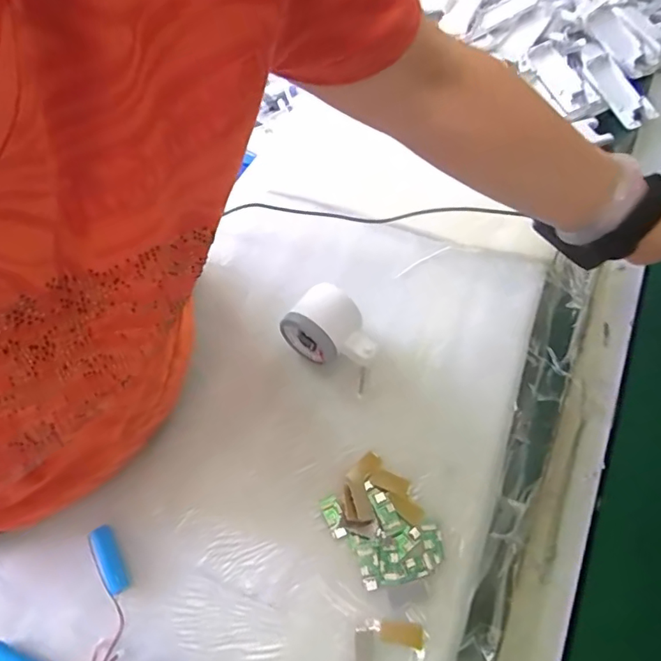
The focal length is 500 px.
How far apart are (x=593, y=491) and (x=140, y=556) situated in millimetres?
360

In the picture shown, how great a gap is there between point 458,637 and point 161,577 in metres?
0.215

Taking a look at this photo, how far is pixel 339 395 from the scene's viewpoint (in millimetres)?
445

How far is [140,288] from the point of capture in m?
0.237

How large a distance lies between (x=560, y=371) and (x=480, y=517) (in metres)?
0.157

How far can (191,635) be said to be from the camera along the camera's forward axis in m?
0.352

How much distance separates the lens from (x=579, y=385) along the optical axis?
0.449 m

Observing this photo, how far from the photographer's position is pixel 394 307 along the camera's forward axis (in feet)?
1.632

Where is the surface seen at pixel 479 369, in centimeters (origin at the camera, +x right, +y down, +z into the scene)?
(13.4, 3.5, 45.5)

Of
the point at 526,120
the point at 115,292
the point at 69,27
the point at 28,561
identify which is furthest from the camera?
the point at 28,561

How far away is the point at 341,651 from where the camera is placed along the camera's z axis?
34.5cm

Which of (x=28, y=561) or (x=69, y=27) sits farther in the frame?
(x=28, y=561)

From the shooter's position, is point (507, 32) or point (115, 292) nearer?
point (115, 292)

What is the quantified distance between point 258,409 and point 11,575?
0.217 meters

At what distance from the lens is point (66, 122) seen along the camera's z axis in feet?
0.603

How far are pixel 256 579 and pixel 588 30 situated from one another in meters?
0.713

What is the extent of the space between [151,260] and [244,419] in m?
0.221

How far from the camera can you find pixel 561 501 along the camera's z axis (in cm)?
40.0

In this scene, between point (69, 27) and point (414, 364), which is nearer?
point (69, 27)

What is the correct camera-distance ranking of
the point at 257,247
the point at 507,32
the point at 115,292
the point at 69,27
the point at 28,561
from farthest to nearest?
the point at 507,32 → the point at 257,247 → the point at 28,561 → the point at 115,292 → the point at 69,27

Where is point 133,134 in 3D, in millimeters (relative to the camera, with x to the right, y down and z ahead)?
(-77, -77, 198)

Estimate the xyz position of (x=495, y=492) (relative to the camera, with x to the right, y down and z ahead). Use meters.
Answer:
(0.133, 0.130, 0.405)

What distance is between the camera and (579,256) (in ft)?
1.416
